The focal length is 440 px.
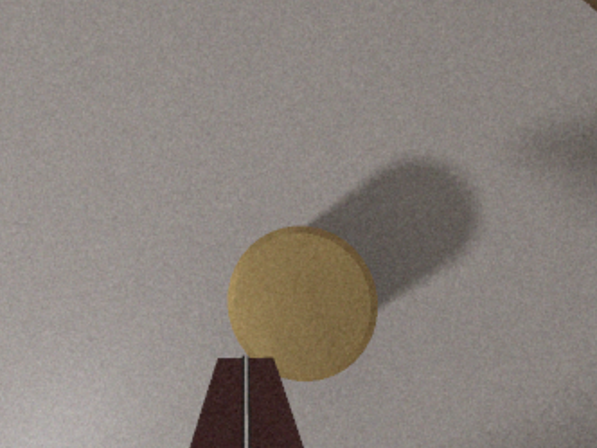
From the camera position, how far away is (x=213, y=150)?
0.340 meters

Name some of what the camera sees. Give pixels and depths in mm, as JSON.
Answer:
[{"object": "can", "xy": [302, 303], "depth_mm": 220}]

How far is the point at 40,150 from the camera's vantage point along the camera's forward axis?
0.341m

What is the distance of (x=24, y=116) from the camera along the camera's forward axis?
0.344 metres

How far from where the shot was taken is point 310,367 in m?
0.217

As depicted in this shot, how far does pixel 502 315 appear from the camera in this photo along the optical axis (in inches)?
12.90

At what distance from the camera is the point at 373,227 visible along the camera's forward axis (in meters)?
0.334
